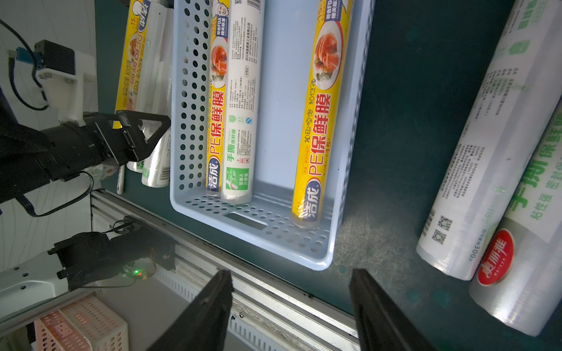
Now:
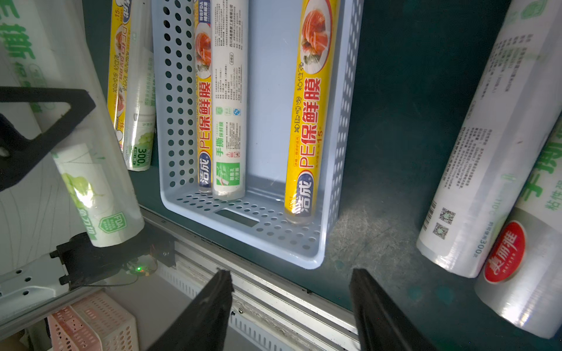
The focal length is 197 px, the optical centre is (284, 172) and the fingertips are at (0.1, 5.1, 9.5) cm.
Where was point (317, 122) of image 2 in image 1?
[326, 133]
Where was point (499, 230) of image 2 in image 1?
[491, 236]
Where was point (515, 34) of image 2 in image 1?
[504, 67]
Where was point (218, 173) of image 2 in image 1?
[228, 177]
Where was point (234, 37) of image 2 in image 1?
[250, 52]
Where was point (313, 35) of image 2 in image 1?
[325, 55]
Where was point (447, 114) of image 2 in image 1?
[444, 131]
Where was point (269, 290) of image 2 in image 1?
[271, 294]
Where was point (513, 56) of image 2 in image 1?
[502, 85]
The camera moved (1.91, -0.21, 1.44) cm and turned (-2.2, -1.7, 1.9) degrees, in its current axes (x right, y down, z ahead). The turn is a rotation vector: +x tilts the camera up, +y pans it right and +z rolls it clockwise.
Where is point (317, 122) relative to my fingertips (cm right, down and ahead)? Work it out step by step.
Same point in image 1: (326, 133)
Lens distortion: small
Corrected for the turn = (326, 133) rotated by (2.2, 1.7, -1.9) degrees = (331, 123)
Shift in x = 331 - 317 = 14 px
Pixels from centre = 331 - 284 = 47 px
Depth = (focal length * move right - pixels from centre * move ahead) / shift = (197 * 1.91 - 47 * 1.44) / 14 = (376.27 - 67.68) / 14 = 308.59 / 14 = 22.0 cm
Right of the camera ≈ 3.7 cm
Down from the camera ≈ -5.2 cm
Offset = (right, down, depth) - fingertips = (3.7, -5.2, 22.0) - (0.1, 5.1, 9.5) = (3.6, -10.3, 12.5) cm
Between the fingers? no
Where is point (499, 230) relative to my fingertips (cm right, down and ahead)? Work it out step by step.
Same point in image 1: (491, 236)
Lens distortion: small
Corrected for the turn = (491, 236) rotated by (2.2, 1.7, -1.9) degrees = (503, 223)
Shift in y = 223 - 230 = -7 px, too small to triangulate
Depth ≈ 15.3 cm
Right of the camera ≈ 16.7 cm
Down from the camera ≈ 4.2 cm
Offset = (right, down, depth) - fingertips = (16.7, 4.2, 15.3) - (0.1, 5.1, 9.5) = (16.6, -0.9, 5.8) cm
Between the fingers? no
